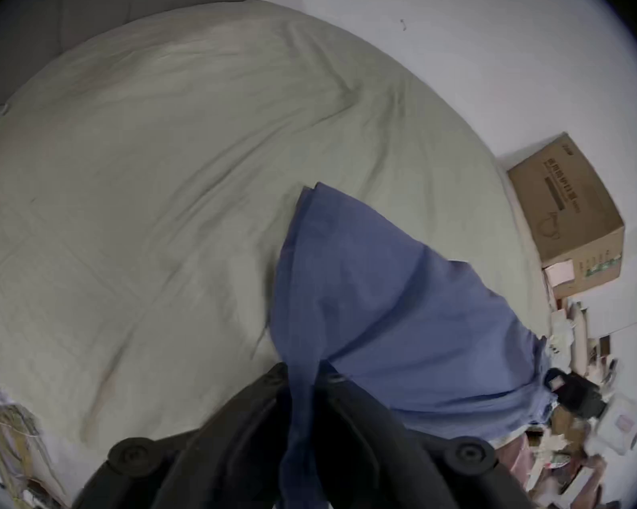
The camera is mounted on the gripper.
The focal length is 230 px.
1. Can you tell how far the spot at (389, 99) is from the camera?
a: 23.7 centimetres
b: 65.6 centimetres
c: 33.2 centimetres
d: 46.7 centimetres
c: 33.2 centimetres
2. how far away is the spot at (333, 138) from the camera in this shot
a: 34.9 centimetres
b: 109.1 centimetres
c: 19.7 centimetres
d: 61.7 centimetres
c: 19.7 centimetres
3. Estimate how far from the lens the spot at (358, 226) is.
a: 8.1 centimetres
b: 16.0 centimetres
b: 16.0 centimetres
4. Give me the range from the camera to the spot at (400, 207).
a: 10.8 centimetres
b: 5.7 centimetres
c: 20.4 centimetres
c: 20.4 centimetres
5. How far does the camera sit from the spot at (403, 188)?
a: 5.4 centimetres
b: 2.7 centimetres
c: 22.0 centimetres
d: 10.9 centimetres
c: 22.0 centimetres
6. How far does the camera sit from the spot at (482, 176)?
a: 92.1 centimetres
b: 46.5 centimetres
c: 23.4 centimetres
b: 46.5 centimetres
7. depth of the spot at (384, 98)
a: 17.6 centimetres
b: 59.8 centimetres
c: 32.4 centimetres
c: 32.4 centimetres
